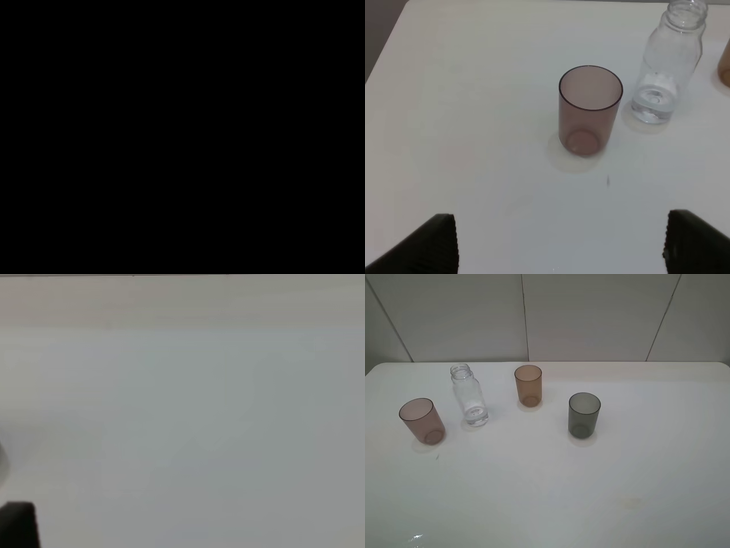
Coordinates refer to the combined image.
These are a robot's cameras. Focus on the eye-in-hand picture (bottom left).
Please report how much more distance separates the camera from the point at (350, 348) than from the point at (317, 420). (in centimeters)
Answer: Approximately 7 cm.
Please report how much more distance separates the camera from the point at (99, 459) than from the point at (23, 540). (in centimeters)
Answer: Approximately 32 cm.
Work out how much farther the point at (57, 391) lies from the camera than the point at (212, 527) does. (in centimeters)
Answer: Approximately 11 cm.
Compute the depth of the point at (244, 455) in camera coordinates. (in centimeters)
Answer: Approximately 43 cm.
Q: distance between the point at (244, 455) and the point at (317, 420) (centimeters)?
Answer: Approximately 9 cm.
